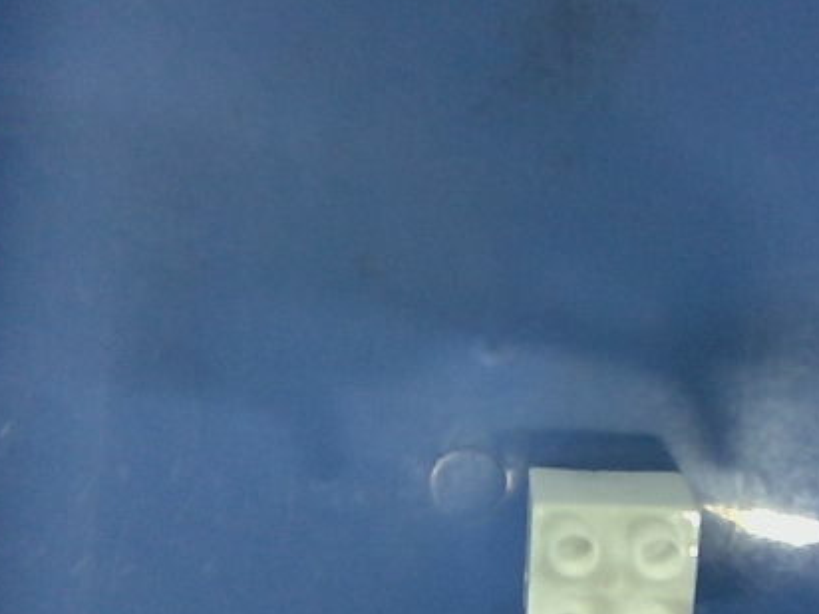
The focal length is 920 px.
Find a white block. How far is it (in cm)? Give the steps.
Pixel: (609, 567)
Opposite edges: (525, 561), (696, 566)
Size in the image = √((696 − 525)² + (566 − 561)²) = 171 px
Actual size ≈ 3.2 cm
Depth = focal length × actual size ÷ size in the image = 920 × 3.2 ÷ 171 = 17.2 cm
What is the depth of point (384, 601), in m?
0.195
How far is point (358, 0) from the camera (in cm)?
17.1
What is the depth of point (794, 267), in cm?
18.1
